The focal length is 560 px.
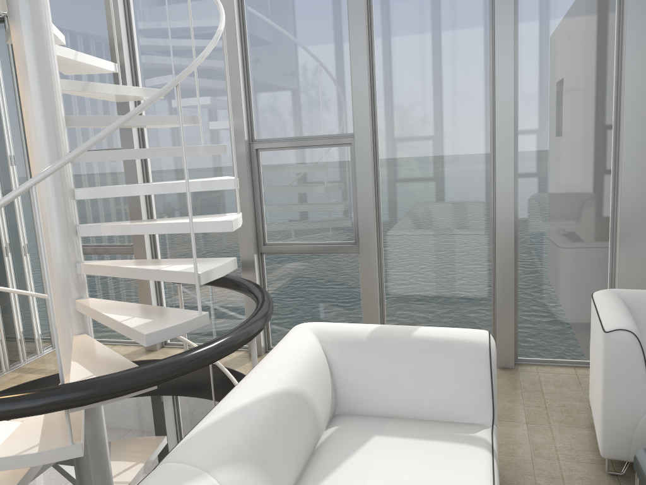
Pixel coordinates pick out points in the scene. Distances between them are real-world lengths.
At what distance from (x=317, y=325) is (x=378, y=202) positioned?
1505 millimetres

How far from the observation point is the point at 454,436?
87.9 inches

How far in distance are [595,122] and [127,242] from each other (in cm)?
354

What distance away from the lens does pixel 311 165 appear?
403 centimetres

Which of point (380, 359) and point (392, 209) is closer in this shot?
point (380, 359)

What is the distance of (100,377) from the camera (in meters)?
2.22

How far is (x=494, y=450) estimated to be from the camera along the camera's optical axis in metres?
2.18

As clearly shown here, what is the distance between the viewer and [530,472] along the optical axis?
2.61 m

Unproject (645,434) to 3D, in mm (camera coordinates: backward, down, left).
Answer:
(-2442, 838, -1408)

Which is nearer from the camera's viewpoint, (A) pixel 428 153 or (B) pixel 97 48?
(A) pixel 428 153

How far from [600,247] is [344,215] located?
5.59 feet

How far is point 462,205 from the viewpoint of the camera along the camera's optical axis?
12.4 feet

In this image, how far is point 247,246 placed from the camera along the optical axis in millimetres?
4150

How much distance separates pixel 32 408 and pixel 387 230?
2.52m

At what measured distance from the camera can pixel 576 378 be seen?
3568 mm

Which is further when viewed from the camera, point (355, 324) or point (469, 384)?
point (355, 324)

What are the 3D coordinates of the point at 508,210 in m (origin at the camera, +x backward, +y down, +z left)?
(-3.61, -0.21, -1.19)

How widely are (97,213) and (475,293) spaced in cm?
305

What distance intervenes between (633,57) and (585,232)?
3.53 feet

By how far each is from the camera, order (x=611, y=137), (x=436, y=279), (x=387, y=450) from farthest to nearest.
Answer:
(x=436, y=279)
(x=611, y=137)
(x=387, y=450)

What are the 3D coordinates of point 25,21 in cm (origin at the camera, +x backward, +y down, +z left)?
(-281, -111, 150)

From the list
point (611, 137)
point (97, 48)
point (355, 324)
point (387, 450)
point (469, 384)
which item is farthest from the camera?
point (97, 48)

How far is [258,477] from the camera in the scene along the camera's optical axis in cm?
169
